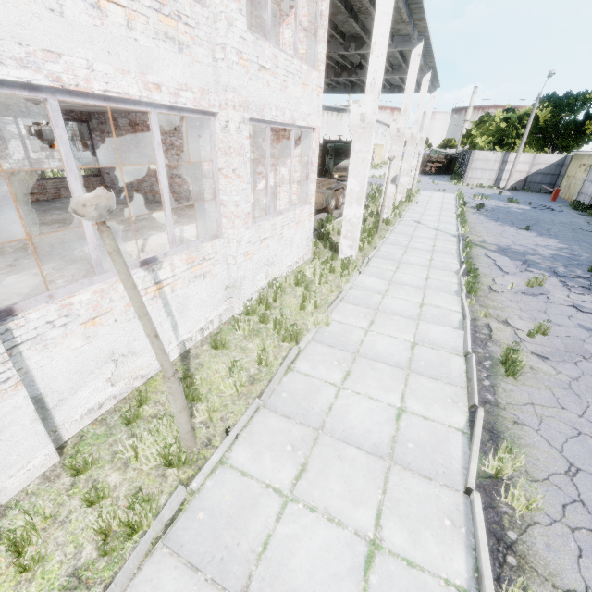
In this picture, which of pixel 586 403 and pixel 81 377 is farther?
pixel 586 403

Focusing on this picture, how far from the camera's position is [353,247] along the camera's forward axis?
10531 mm

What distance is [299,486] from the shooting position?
11.8ft

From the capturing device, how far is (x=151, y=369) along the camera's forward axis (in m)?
5.09

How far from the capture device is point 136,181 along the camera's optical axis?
41.8 feet

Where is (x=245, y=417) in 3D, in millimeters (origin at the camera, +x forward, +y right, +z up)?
(4297, -732, -1766)

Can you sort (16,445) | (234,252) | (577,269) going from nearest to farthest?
1. (16,445)
2. (234,252)
3. (577,269)

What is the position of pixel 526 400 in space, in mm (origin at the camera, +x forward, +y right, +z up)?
(5047, 3935, -1774)

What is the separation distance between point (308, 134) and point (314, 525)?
9325 millimetres

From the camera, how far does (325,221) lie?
14.9m

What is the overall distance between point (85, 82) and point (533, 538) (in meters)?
6.98

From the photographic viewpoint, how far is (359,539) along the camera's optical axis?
315 cm

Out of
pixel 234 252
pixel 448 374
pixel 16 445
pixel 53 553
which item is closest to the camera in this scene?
pixel 53 553

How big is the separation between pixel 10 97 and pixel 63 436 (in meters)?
9.30

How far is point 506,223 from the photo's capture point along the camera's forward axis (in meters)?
17.5

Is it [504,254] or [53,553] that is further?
[504,254]

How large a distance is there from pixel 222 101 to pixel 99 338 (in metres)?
4.25

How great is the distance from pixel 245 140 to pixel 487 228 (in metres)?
15.6

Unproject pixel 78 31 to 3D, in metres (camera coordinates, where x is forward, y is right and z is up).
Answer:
(3.07, -2.26, 2.74)

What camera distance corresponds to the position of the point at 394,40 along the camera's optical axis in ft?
43.2

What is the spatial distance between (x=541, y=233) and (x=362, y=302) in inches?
553

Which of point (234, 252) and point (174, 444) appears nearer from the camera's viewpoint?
point (174, 444)

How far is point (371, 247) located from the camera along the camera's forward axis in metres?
12.2
